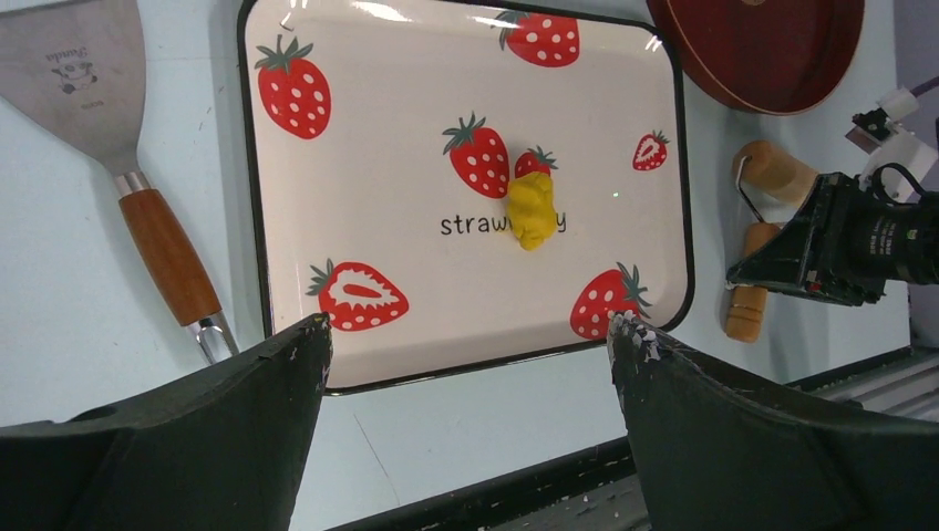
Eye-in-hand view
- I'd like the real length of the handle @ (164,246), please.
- ~7.6cm
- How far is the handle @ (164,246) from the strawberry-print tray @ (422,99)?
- ~18.9cm
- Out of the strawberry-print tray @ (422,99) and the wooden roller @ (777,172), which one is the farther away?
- the wooden roller
